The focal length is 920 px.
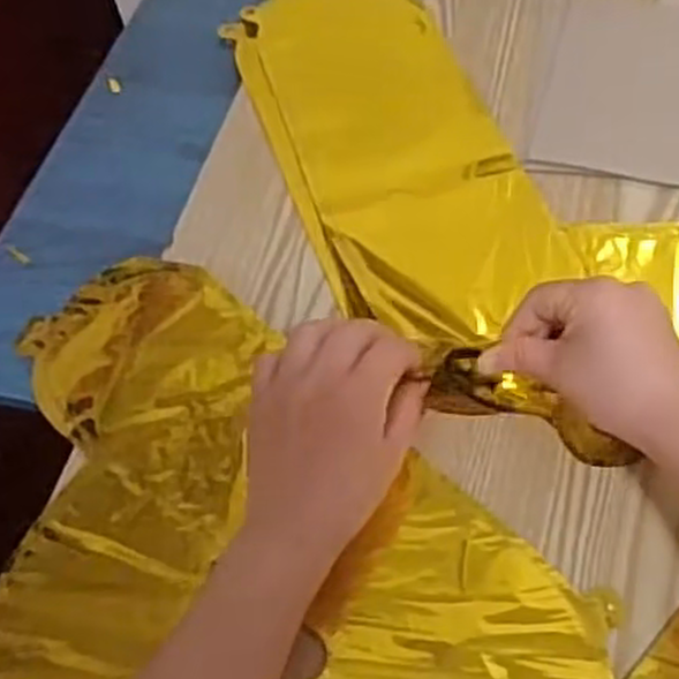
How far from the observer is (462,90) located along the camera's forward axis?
61.9cm

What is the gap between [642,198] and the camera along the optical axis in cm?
55.3

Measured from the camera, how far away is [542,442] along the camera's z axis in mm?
465

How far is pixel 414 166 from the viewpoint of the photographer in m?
0.583

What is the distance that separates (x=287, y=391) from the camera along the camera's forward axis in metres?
0.435

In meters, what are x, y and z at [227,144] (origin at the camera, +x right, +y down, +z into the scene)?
(-0.066, -0.119, 0.615)

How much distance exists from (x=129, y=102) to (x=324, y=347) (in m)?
0.316

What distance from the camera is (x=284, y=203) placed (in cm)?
58.2

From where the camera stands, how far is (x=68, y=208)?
63.0cm

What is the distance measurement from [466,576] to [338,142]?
300mm

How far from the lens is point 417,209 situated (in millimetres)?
556

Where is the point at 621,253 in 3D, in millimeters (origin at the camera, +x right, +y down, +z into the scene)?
(166, -50, 531)

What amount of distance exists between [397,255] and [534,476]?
0.155 m

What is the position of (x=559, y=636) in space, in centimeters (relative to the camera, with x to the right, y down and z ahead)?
(10.1, 13.6, 40.2)

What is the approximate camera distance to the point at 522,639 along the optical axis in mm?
403
